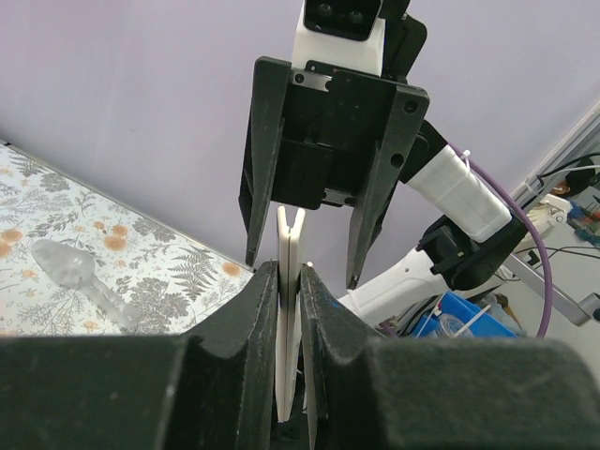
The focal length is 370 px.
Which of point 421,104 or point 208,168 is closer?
point 421,104

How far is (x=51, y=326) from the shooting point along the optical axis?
0.522m

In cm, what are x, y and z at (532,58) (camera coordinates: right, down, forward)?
(40.1, -28.4, 60.8)

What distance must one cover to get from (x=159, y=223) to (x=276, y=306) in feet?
2.426

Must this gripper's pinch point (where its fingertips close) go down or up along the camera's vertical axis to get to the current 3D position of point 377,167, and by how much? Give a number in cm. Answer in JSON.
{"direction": "up", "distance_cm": 5.5}

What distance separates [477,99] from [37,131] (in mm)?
898

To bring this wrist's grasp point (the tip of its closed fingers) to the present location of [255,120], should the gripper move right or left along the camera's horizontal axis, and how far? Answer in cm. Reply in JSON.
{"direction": "left", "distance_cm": 2.1}

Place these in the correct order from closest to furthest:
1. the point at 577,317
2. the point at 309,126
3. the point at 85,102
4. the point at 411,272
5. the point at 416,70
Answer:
1. the point at 309,126
2. the point at 411,272
3. the point at 416,70
4. the point at 577,317
5. the point at 85,102

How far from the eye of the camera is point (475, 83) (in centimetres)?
63.7

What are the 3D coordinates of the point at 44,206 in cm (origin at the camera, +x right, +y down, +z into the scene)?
(-46.9, -4.1, 68.8)

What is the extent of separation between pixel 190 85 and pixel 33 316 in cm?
47.5

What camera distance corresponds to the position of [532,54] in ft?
1.986

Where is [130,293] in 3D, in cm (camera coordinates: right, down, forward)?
(-27.9, 11.3, 63.0)

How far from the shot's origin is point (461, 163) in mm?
390

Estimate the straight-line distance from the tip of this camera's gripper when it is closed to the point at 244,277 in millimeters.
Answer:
672

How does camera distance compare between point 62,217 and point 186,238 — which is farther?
point 186,238

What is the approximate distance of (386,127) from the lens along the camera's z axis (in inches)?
8.72

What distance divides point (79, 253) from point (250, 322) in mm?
668

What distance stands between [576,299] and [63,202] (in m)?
1.101

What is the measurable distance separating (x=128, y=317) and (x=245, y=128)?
40.7cm

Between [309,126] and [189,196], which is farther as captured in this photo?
[189,196]

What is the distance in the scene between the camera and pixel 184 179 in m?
0.802

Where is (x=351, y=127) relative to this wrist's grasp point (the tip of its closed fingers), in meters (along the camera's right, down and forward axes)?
(0.040, -0.085, 0.093)

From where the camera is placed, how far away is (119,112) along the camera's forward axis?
0.750 m

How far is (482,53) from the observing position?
24.20 inches

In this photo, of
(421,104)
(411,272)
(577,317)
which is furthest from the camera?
(577,317)

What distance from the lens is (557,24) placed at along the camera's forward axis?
1.911 ft
